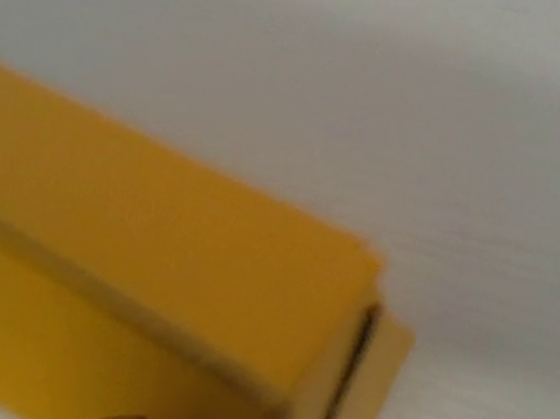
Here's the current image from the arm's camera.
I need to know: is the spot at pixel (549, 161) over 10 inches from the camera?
No.

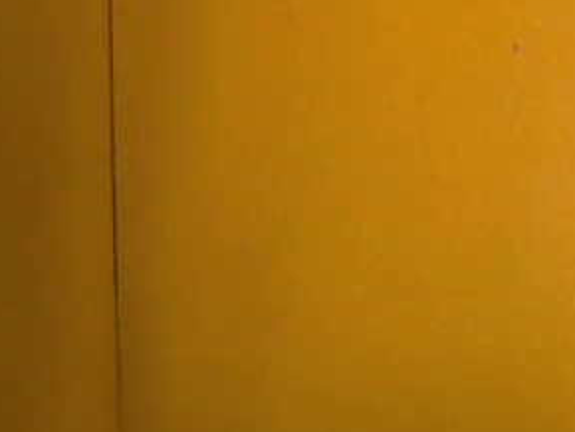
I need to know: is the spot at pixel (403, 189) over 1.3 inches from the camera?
Yes.

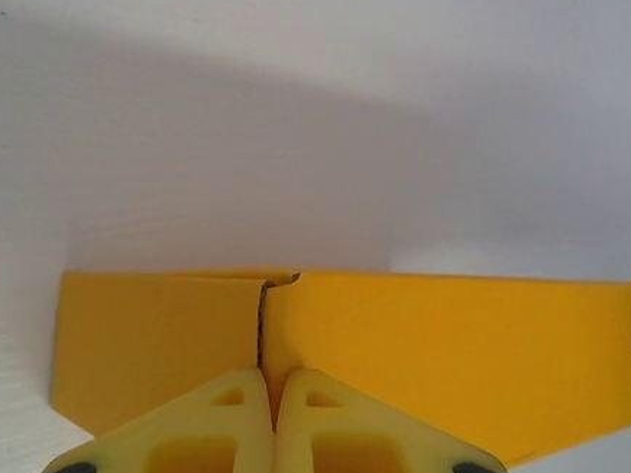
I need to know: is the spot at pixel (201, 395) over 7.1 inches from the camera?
No.

